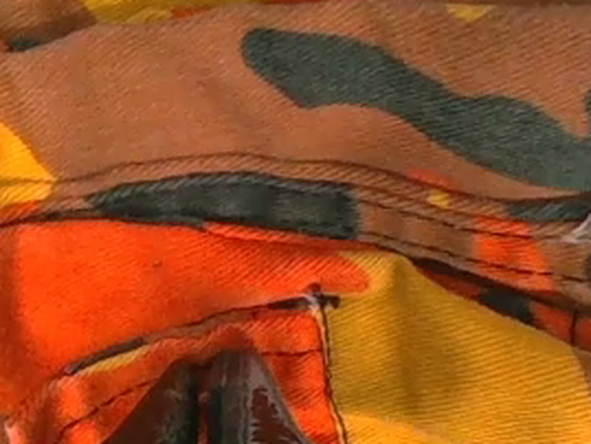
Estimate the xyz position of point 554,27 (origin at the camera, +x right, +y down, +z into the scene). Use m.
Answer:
(0.029, -0.022, 0.107)

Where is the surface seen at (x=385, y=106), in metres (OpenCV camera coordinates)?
(0.011, -0.014, 0.114)

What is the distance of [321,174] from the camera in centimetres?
11.7

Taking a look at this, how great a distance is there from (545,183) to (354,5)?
31 mm

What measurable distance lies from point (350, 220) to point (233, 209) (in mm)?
15

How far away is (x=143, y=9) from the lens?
0.12 m

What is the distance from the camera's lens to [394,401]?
0.12 meters

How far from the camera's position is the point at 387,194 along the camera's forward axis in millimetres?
117

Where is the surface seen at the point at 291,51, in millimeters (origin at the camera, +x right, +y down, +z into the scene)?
(-1, -20, 112)

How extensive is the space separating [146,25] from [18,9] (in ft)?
0.06

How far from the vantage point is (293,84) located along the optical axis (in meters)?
0.11

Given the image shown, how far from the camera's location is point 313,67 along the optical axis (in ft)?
0.37

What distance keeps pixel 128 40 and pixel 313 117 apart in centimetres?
2.4

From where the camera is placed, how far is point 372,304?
0.12 m

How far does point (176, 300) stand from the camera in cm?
12.3

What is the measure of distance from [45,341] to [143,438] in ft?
0.08

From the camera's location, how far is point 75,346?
0.12m
